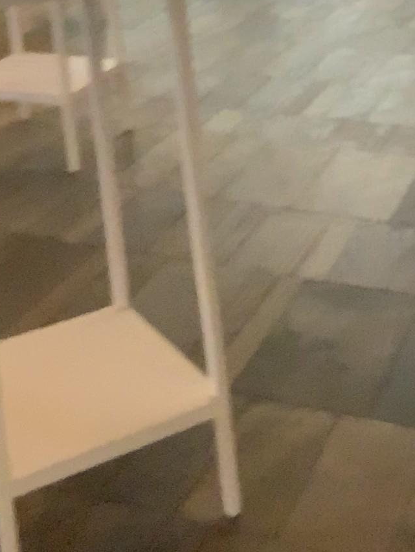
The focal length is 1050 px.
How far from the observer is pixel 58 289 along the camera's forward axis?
2992 mm

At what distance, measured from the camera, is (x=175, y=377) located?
84.1 inches

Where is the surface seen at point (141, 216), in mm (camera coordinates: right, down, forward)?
(-206, -185, 3289)

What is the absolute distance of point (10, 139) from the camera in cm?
420

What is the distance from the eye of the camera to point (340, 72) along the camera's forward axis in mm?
4788

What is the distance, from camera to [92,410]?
2044mm

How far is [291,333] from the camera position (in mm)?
2809

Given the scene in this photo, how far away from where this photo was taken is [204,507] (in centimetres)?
220

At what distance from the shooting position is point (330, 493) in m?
2.23

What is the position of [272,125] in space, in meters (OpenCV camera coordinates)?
(0.26, -0.61, 4.22)

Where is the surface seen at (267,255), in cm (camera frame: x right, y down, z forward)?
(18, -6, 322)

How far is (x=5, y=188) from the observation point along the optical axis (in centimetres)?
374
